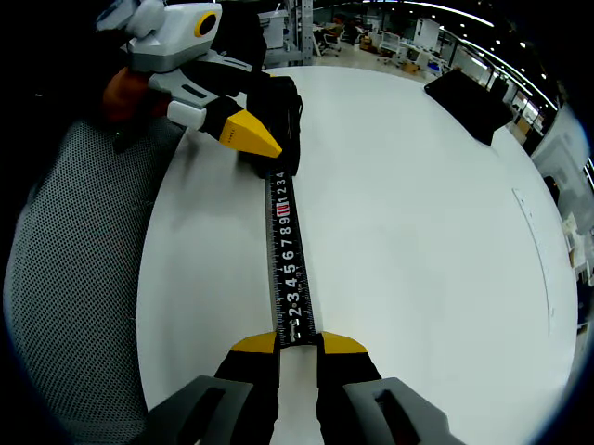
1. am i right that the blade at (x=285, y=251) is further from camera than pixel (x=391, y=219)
no
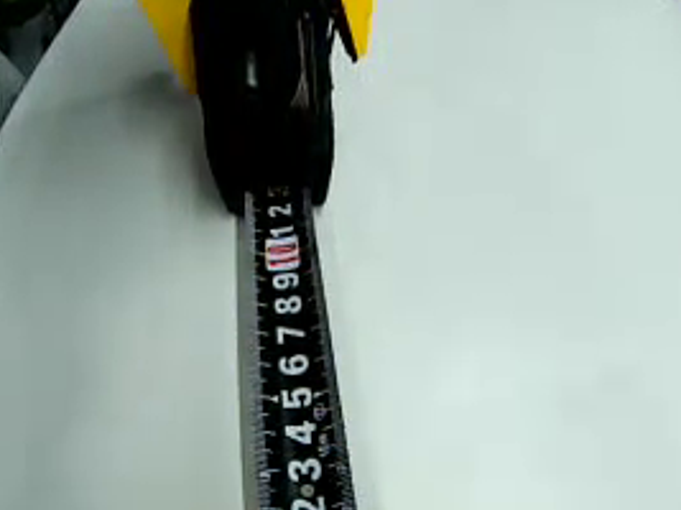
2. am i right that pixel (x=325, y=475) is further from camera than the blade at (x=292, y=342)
no
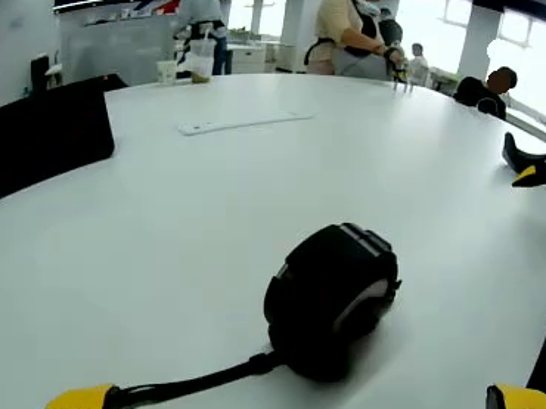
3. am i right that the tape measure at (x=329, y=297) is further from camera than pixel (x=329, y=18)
no
